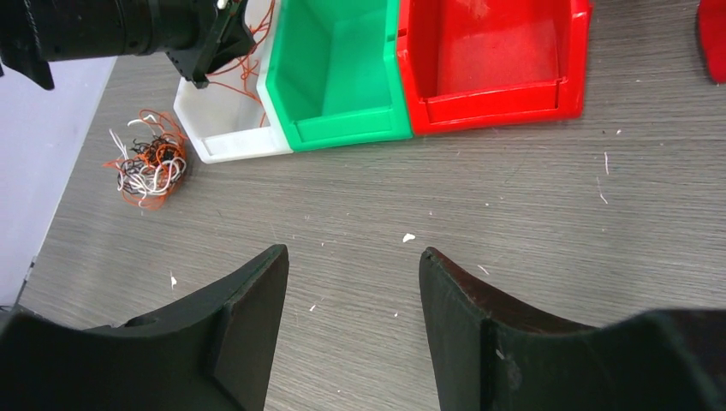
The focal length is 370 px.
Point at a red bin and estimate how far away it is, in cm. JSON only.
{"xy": [492, 53], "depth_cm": 32.1}
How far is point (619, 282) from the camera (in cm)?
23.7
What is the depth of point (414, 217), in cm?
31.2
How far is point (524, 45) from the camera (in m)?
0.310
